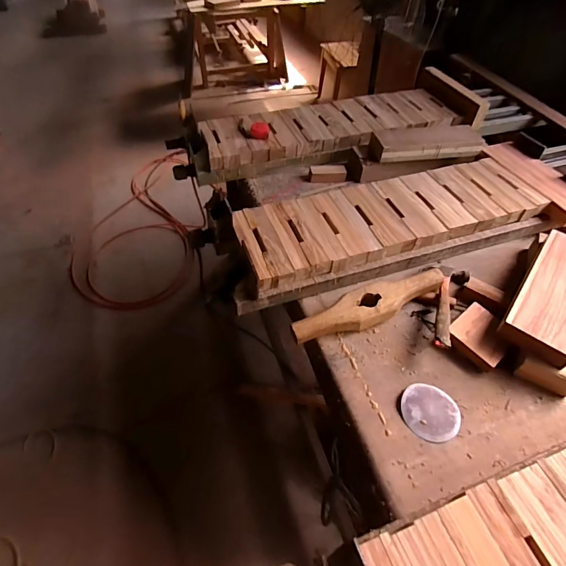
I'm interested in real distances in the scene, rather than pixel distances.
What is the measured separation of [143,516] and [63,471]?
33.0cm

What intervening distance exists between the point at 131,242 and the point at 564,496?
191.1cm

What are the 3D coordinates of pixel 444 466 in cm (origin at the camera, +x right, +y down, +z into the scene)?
(30.3, 34.4, 71.8)

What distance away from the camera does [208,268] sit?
1.902 meters

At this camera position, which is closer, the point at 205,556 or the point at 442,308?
the point at 442,308

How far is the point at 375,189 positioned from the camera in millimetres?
1075

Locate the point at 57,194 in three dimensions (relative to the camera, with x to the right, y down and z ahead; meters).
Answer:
(-1.293, -0.506, 2.097)

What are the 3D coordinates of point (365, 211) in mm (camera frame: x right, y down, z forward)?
(222, -194, 1012)

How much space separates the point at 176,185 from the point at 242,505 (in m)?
1.679

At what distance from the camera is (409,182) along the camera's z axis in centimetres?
109.5

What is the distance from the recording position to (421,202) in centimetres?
103.3

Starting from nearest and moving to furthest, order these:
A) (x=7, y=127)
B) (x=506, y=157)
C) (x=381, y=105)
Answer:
(x=506, y=157)
(x=381, y=105)
(x=7, y=127)

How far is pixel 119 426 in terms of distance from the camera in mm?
1400

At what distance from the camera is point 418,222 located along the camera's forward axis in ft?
3.225

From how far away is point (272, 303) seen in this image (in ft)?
2.962

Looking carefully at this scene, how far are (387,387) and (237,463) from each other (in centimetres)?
83.5

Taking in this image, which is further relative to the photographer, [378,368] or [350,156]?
[350,156]

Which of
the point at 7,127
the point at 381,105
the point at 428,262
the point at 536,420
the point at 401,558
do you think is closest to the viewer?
the point at 401,558

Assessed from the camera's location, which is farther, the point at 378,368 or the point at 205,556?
the point at 205,556

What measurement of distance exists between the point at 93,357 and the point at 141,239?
66.3cm

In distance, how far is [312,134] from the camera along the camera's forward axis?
124.2 centimetres

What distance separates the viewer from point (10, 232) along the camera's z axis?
1934mm

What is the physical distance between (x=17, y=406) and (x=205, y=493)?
0.809 m
